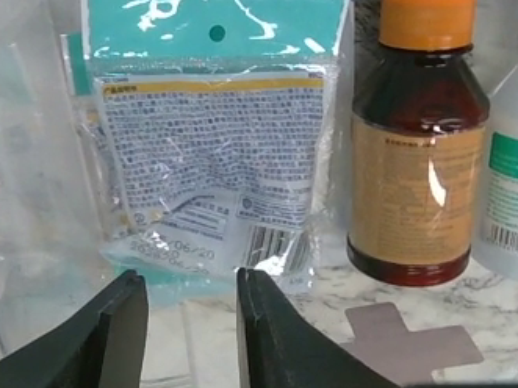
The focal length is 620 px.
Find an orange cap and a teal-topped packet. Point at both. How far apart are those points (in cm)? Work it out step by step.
Orange cap: pixel (421, 17), depth: about 18.7 cm
Teal-topped packet: pixel (212, 80), depth: about 18.6 cm
Offset in the image plane: about 6.7 cm
Depth offset = 18.7 - 18.6 = 0.1 cm
Straight-line distance = sqrt(offset in the image plane^2 + depth offset^2) = sqrt(6.7^2 + 0.1^2) = 6.7 cm
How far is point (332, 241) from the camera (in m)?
0.26
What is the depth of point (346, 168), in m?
0.24
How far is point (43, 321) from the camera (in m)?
0.26
